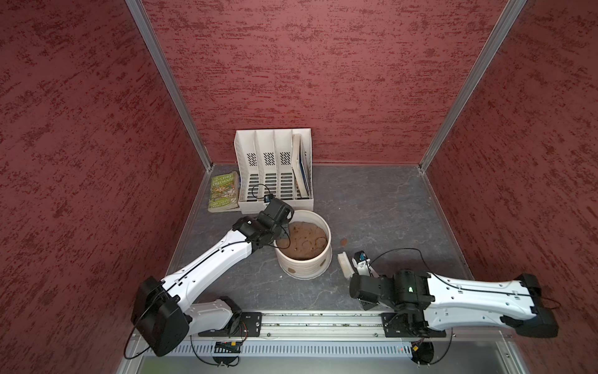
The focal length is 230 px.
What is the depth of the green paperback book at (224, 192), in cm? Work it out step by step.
Physical span ≈ 13.8 cm
Opposite edges: (209, 193), (238, 191)
Apparent span = √((238 − 209)² + (193 − 191)²) = 29 px
Depth = focal length × physical span ÷ apparent span = 230 × 13.8 ÷ 29 = 109.4 cm
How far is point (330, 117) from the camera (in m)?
1.041
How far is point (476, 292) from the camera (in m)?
0.455
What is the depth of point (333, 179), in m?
1.174
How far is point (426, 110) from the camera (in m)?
1.019
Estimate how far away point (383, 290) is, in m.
0.524
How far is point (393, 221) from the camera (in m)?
1.022
